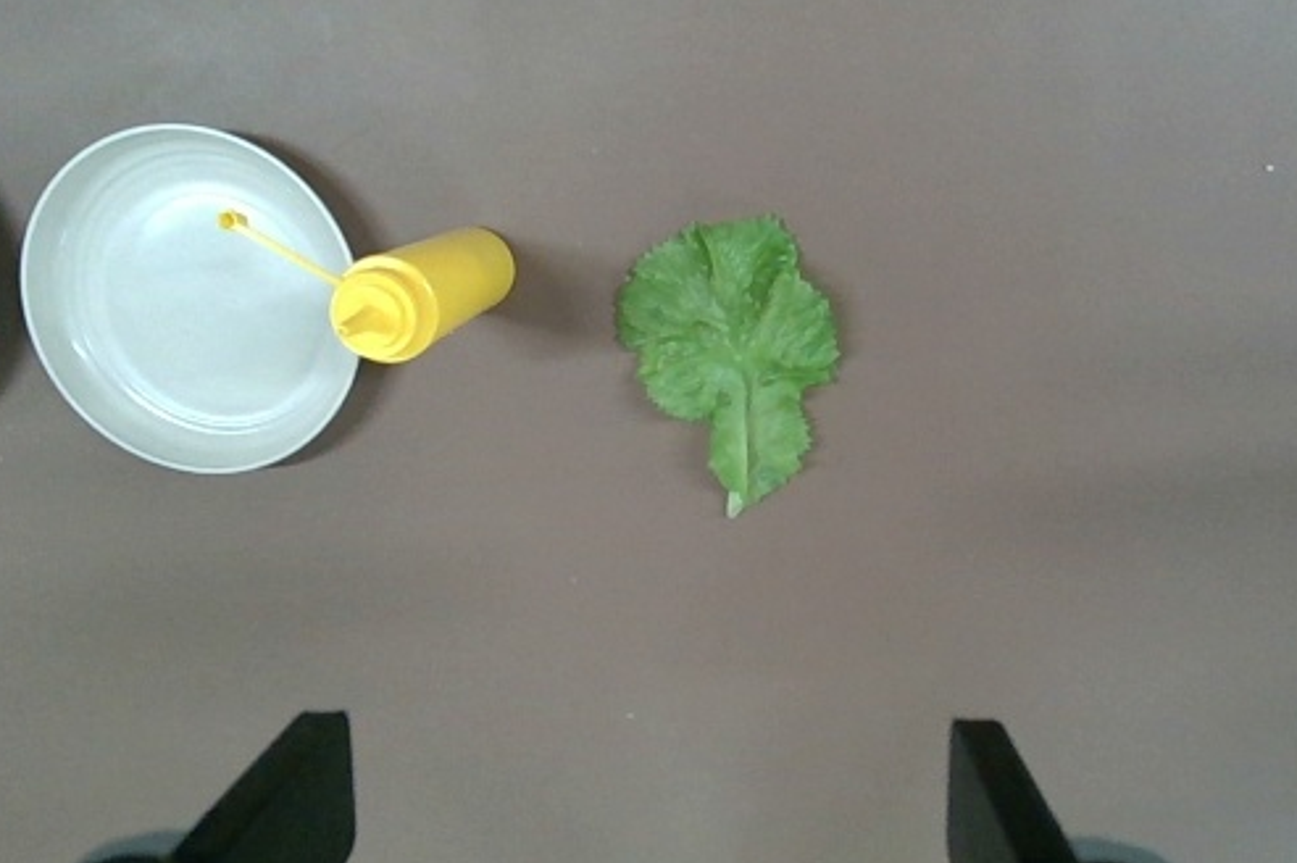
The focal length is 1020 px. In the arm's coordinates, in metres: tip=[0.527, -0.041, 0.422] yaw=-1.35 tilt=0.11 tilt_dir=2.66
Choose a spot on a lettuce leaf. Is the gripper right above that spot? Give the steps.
Lettuce leaf: at (724, 322)
Where the gripper would land: (750, 336)
Offset right in the picture ≈ -0.015 m
Offset up in the picture ≈ 0.007 m
Picture right, in the arm's axes = (cos(yaw), sin(yaw)) = (cos(-1.35), sin(-1.35)) = (0.219, -0.976)
Picture up, in the arm's axes = (-sin(yaw), cos(yaw)) = (0.976, 0.219)
Move = offset right × picture right + offset up × picture up = -0.015 × (0.219, -0.976) + 0.007 × (0.976, 0.219) = (0.004, 0.016) m
Goal = tip + move = (0.527, -0.041) + (0.004, 0.016) = (0.531, -0.025) m
Length of the move = √(0.004² + 0.016²) = 0.016 m
Lined up (within 0.02 m)? 0.016 < 0.02, so yes
